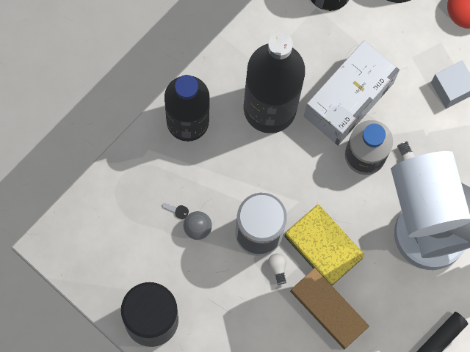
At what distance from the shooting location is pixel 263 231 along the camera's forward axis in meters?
2.054

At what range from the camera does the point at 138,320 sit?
2037 millimetres

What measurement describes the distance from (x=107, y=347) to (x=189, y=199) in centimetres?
66.2

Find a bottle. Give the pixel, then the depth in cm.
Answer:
(369, 147), 210.2 cm

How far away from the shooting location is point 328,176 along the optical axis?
219.7cm

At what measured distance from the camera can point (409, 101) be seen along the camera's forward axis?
7.296ft

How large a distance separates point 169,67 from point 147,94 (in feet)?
0.220

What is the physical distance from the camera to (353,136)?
212.0 cm

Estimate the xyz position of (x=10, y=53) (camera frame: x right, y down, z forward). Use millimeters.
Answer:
(-414, -227, 2883)

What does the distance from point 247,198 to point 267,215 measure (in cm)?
3.5

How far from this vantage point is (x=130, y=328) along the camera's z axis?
80.14 inches

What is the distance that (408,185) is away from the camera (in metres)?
1.843

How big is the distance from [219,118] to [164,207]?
0.494 feet

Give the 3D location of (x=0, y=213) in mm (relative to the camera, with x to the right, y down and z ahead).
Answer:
(-424, 67, 2817)

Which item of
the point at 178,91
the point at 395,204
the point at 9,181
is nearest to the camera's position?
the point at 178,91

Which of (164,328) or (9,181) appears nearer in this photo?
(164,328)

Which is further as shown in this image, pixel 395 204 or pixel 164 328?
pixel 395 204

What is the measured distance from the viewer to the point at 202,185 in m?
2.191
